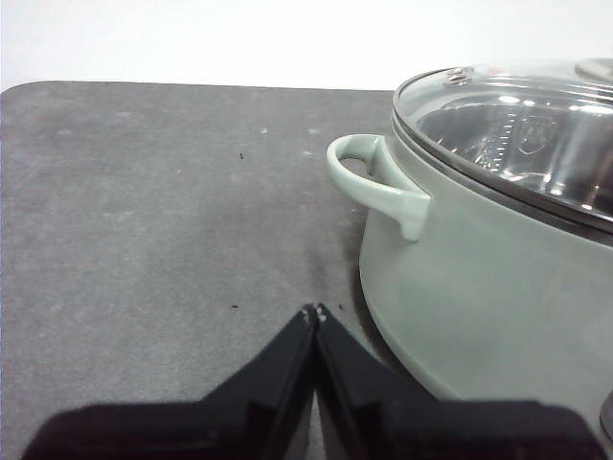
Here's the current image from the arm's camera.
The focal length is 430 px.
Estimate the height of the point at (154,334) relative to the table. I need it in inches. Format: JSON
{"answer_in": 0.0}
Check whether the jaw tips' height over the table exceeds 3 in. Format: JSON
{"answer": true}
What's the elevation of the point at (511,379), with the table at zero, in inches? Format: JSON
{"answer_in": 2.3}
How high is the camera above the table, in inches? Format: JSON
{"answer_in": 8.6}
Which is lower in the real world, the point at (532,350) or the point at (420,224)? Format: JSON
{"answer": "point at (532,350)"}
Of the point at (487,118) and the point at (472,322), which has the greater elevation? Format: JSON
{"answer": "point at (487,118)"}
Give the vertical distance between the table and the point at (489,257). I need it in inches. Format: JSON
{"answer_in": 4.4}
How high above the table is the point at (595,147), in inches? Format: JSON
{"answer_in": 3.8}
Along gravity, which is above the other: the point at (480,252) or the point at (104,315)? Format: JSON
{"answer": "point at (480,252)"}
